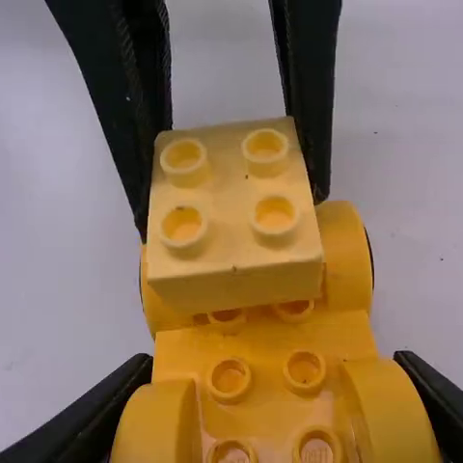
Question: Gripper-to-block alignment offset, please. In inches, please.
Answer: 0.4 in left and 1.8 in up.

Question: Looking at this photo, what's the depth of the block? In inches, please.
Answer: Approximately 3.0 in.

